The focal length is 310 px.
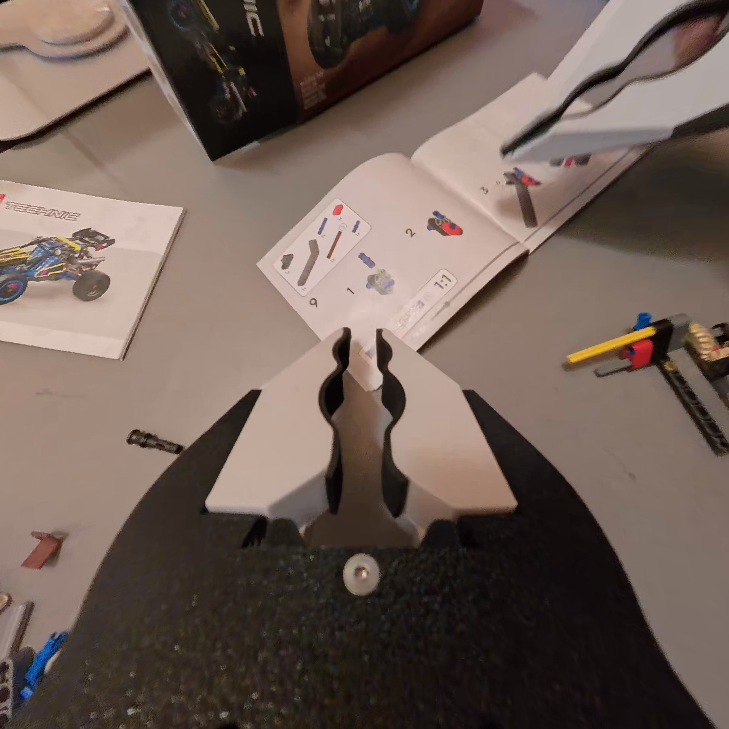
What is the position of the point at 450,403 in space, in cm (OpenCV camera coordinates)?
(2.6, 1.2, 9.1)

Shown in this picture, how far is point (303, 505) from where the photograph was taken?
0.067 meters

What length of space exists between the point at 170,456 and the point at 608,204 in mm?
295

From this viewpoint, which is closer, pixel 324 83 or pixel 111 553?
pixel 111 553

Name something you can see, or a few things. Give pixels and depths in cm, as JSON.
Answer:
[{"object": "black pin", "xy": [153, 442], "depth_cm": 14.6}, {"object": "partial assembly", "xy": [650, 351], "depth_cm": 15.0}, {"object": "open instruction booklet", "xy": [398, 236], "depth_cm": 16.8}, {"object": "closed booklet", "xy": [71, 268], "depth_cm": 18.1}]

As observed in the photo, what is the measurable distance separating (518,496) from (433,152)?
224 millimetres

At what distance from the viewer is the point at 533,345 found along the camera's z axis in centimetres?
16.6

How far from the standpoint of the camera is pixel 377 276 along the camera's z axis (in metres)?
0.166

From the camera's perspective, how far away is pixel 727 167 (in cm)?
20.5

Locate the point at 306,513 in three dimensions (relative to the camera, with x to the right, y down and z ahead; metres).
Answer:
(-0.013, 0.034, 0.069)

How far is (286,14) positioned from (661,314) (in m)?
0.267

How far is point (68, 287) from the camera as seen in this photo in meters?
0.177

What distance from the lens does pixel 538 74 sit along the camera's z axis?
0.237 meters

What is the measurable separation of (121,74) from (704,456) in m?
0.450

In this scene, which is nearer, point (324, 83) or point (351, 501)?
point (351, 501)

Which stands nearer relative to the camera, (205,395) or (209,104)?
(205,395)

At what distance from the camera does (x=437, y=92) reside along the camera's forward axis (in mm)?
232

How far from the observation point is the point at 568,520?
6.2cm
